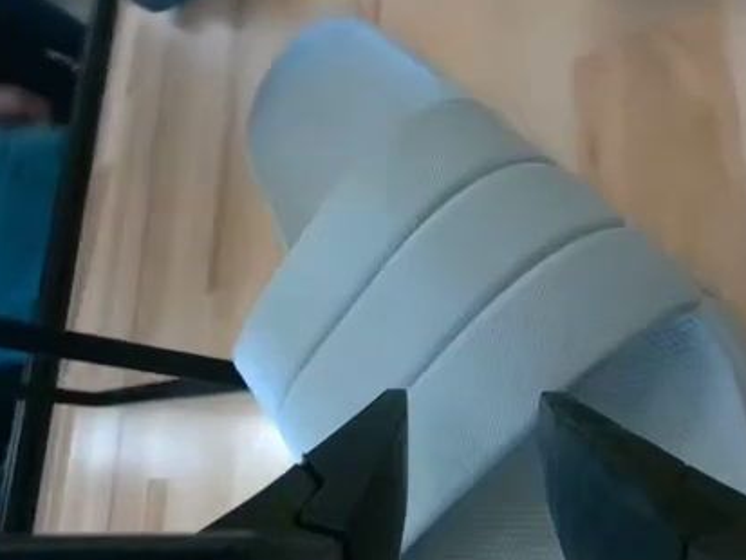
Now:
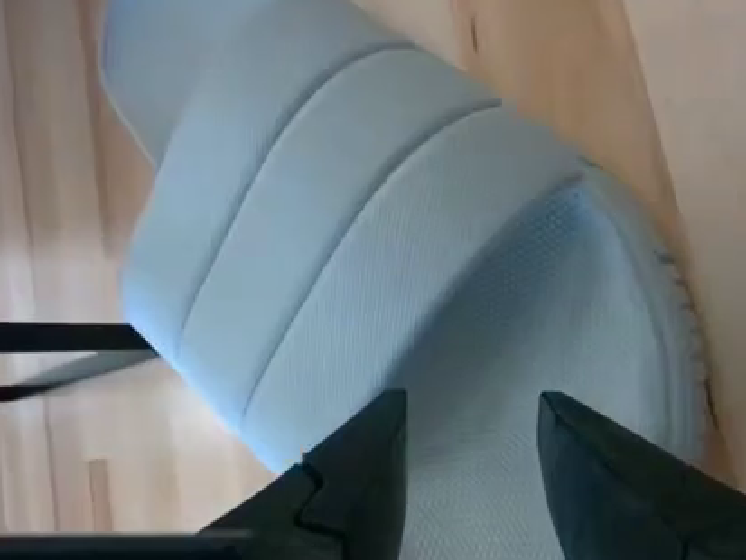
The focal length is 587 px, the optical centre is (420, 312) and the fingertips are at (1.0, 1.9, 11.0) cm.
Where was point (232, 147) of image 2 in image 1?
[367, 236]
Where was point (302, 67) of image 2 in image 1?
[442, 171]
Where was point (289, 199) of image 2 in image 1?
[414, 291]
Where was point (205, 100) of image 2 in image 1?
[345, 191]
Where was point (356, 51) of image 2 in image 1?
[497, 162]
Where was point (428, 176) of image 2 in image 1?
[553, 284]
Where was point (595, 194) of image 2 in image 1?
[710, 322]
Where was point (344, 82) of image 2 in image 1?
[483, 188]
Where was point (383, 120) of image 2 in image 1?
[518, 227]
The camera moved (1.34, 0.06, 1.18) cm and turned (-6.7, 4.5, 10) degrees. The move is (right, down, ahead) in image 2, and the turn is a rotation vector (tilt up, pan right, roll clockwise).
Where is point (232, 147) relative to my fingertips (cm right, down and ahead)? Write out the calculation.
Same point in image 1: (367, 236)
Lens distortion: small
Corrected for the turn = (367, 236) rotated by (6.7, -4.5, -10) degrees = (300, 179)
Parallax in x = 300 - 232 = 68 px
Pixels from centre = 300 - 420 = -120 px
Depth = (focal length * move right - pixels from centre * move ahead) / parallax = (587 * 1.34 - (-120) * 1.18) / 68 = (786.58 - (-141.6)) / 68 = 928.18 / 68 = 13.6 cm
Right of the camera = (x - centre x) * depth / focal length = (232 - 420) * 13.6 / 587 = -4.4 cm
Down from the camera = (y - centre y) * depth / focal length = (147 - 312) * 13.6 / 587 = -3.8 cm
From the fingertips = (right, down, depth) - fingertips = (-4.4, -3.8, 13.6) - (1.0, 1.9, 11.0) = (-5.4, -5.7, 2.6) cm
Between the fingers? no
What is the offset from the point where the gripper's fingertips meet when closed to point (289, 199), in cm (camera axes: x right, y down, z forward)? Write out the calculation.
Same point in image 1: (414, 291)
Lens distortion: small
Corrected for the turn = (414, 291) rotated by (6.7, -4.5, -10) degrees = (358, 227)
Parallax in x = 358 - 289 = 69 px
Pixels from centre = 358 - 420 = -62 px
Depth = (focal length * move right - pixels from centre * move ahead) / parallax = (587 * 1.34 - (-62) * 1.18) / 69 = (786.58 - (-73.16)) / 69 = 859.74 / 69 = 12.5 cm
Right of the camera = (x - centre x) * depth / focal length = (289 - 420) * 12.5 / 587 = -2.8 cm
Down from the camera = (y - centre y) * depth / focal length = (199 - 312) * 12.5 / 587 = -2.4 cm
From the fingertips = (right, down, depth) - fingertips = (-2.8, -2.4, 12.5) - (1.0, 1.9, 11.0) = (-3.8, -4.3, 1.5) cm
Between the fingers? no
